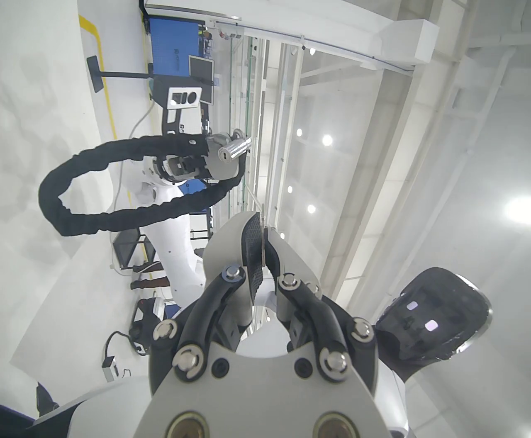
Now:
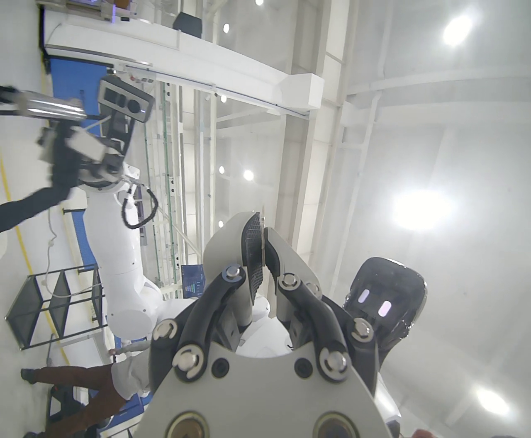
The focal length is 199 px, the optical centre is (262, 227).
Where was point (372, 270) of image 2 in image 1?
[432, 280]
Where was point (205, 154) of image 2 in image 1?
[284, 115]
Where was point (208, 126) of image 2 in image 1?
[291, 83]
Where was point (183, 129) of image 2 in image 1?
[266, 86]
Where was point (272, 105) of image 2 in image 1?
[368, 57]
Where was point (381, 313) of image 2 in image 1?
[428, 327]
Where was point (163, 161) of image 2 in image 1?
[243, 121]
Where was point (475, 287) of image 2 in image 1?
out of view
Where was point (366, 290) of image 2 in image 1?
[419, 299]
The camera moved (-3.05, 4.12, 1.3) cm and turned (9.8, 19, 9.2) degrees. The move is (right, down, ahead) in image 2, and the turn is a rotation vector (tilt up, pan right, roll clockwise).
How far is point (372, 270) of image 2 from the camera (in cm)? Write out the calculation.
In image 1: (432, 280)
Lens distortion: too large to triangulate
Depth by eye ≈ 50.2 cm
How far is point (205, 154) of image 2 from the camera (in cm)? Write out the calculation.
In image 1: (284, 115)
Lens distortion: small
With the camera's turn undone = (284, 115) rotated by (-9.8, -19, -9.2) degrees = (203, 157)
Shift in y = 157 - 154 = 3 px, too small to triangulate
Depth by eye ≈ 494.1 cm
